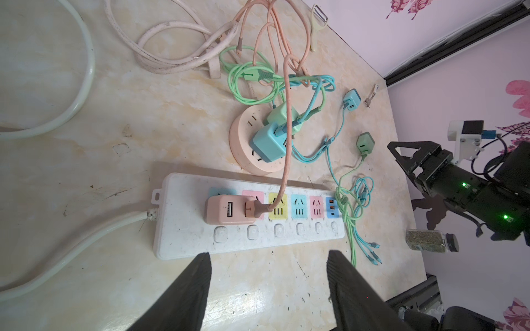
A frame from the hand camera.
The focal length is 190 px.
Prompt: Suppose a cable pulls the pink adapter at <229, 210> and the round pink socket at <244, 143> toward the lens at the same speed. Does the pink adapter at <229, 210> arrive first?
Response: yes

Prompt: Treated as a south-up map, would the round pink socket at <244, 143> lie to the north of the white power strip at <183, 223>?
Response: no

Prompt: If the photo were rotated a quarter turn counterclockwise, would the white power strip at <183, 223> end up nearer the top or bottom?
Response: bottom

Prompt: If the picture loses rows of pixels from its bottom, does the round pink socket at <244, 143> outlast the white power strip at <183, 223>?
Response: yes

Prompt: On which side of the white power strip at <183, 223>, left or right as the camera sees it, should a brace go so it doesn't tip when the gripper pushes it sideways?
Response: left

